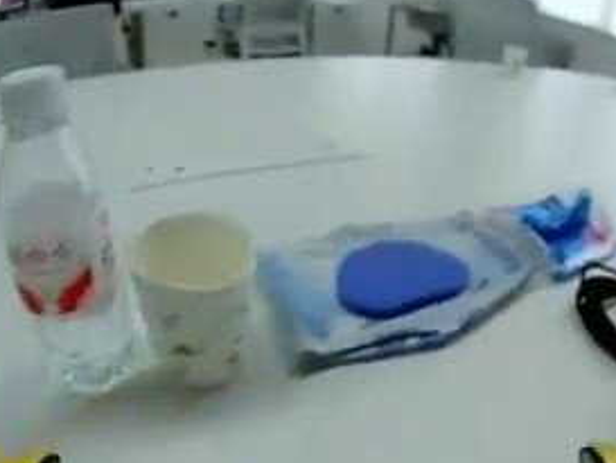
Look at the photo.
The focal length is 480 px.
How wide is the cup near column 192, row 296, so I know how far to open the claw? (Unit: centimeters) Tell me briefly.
Somewhere near 6 cm.

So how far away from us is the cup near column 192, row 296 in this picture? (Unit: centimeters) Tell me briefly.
About 22 cm from the camera.

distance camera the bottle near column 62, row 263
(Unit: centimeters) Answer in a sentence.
Its depth is about 20 cm.

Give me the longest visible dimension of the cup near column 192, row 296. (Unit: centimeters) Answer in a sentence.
I'd guess 10 cm.

